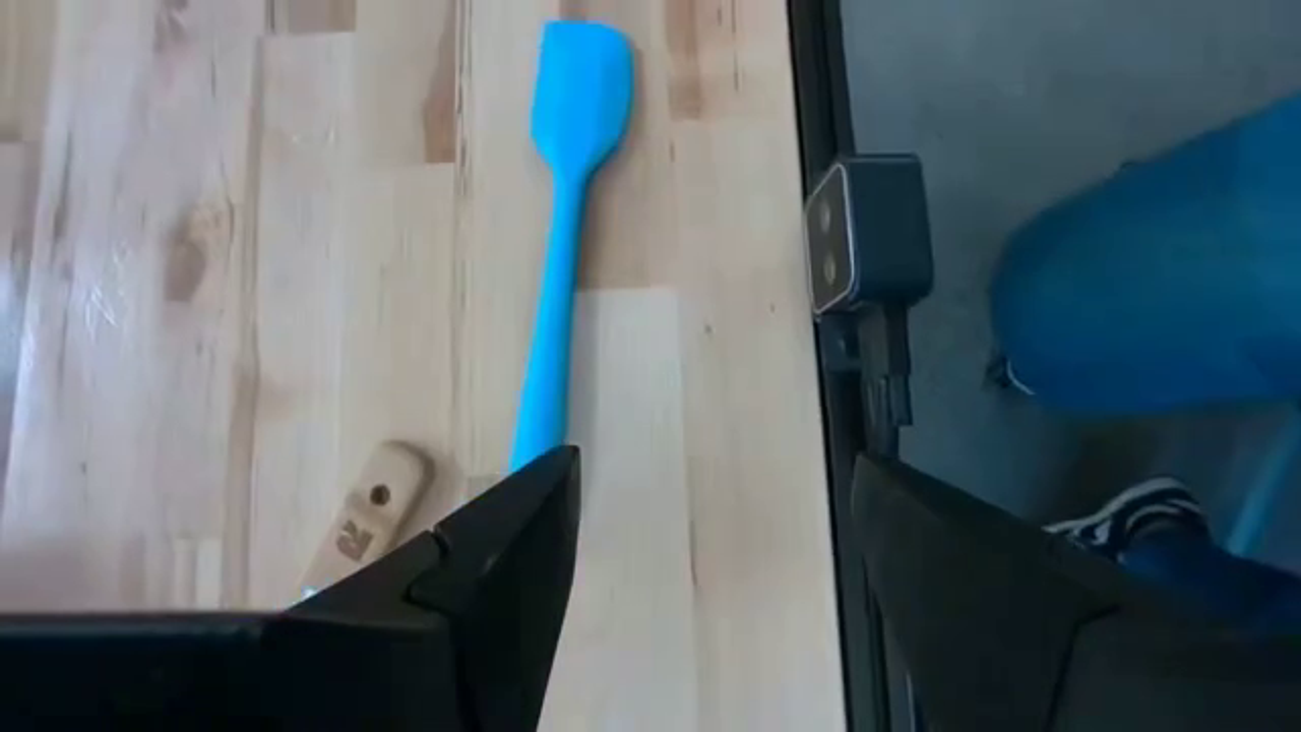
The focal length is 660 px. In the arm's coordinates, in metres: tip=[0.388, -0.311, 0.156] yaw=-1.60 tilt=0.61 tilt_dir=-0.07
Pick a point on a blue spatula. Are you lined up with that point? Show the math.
Blue spatula: at (584, 68)
Going straight down, the gripper lands at: (671, 521)
Error right in the picture ≈ -0.036 m
Error up in the picture ≈ 0.181 m
Picture right, in the arm's axes = (cos(yaw), sin(yaw)) = (cos(-1.60), sin(-1.60)) = (-0.029, -1.000)
Picture up, in the arm's axes = (-sin(yaw), cos(yaw)) = (1.000, -0.029)
Move = error right × picture right + error up × picture up = -0.036 × (-0.029, -1.000) + 0.181 × (1.000, -0.029) = (0.182, 0.031) m
Target = tip + move = (0.388, -0.311) + (0.182, 0.031) = (0.570, -0.280) m
Distance to move = √(0.182² + 0.031²) = 0.185 m
Lined up (within 0.02 m)? 0.185 ≥ 0.02, so no
